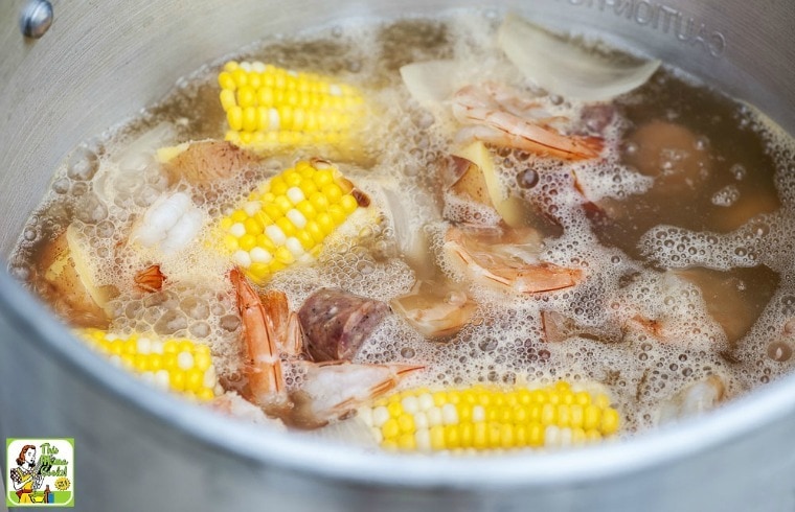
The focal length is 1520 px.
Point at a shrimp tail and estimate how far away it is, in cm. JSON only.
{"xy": [260, 345], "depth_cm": 65.1}
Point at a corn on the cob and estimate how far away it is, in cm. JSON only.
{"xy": [491, 419], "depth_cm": 61.4}
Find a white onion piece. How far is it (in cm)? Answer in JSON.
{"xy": [568, 64], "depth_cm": 81.3}
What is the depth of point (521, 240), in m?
0.722
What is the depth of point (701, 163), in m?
0.764
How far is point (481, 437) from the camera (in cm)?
60.9
